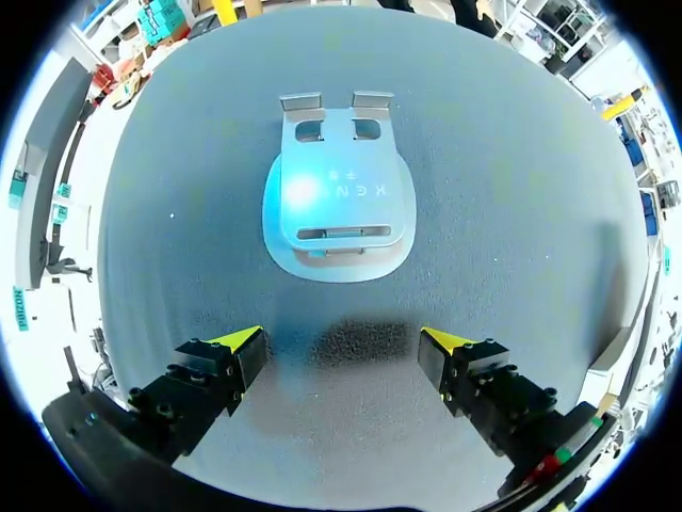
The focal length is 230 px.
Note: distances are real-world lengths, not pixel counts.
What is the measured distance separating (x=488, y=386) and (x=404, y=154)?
0.406 feet

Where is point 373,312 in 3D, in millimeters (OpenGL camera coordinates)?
(16, -32, -114)

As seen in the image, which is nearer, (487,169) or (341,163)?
(341,163)

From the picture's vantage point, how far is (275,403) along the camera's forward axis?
4.22 inches

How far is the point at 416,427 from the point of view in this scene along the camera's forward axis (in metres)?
0.11

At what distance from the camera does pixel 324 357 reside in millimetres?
110

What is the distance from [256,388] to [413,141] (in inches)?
6.97

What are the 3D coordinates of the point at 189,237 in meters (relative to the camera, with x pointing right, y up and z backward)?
(-0.092, 0.008, -0.113)

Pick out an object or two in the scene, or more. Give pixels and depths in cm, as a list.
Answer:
- metal phone stand [338, 208]: 9.9 cm

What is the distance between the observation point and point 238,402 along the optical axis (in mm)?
68

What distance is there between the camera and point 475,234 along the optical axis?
0.12m

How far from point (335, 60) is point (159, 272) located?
19.7cm

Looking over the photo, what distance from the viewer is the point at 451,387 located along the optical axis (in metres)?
0.07

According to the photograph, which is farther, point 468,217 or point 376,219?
point 468,217

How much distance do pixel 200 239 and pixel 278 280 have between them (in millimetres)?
54

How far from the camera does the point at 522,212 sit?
12.3cm

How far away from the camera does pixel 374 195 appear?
0.328 ft
